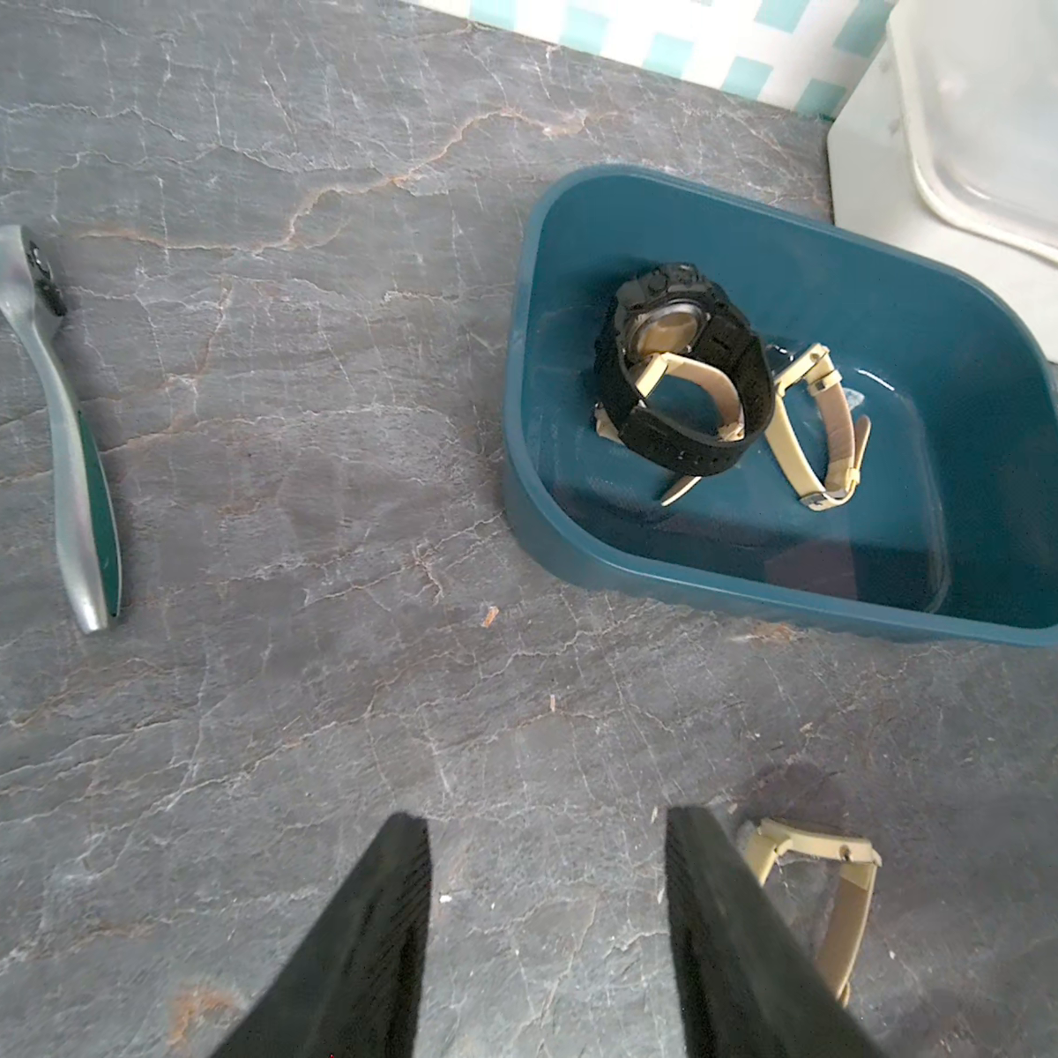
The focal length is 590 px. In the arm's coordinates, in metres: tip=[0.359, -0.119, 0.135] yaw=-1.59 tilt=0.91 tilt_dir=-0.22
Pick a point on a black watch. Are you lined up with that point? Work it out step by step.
Black watch: pixel (675, 314)
Where the gripper would land if lowered straight down: (451, 814)
Gap right in the picture ≈ 0.080 m
Gap up in the picture ≈ 0.184 m
Picture right, in the arm's axes = (cos(yaw), sin(yaw)) = (cos(-1.59), sin(-1.59)) = (-0.019, -1.000)
Picture up, in the arm's axes = (-sin(yaw), cos(yaw)) = (1.000, -0.019)
Move = gap right × picture right + gap up × picture up = 0.080 × (-0.019, -1.000) + 0.184 × (1.000, -0.019) = (0.182, -0.083) m
New position = tip + move = (0.359, -0.119) + (0.182, -0.083) = (0.541, -0.202) m
Distance to move = √(0.182² + (-0.083)²) = 0.200 m
Lined up (within 0.02 m)? 0.200 ≥ 0.02, so no
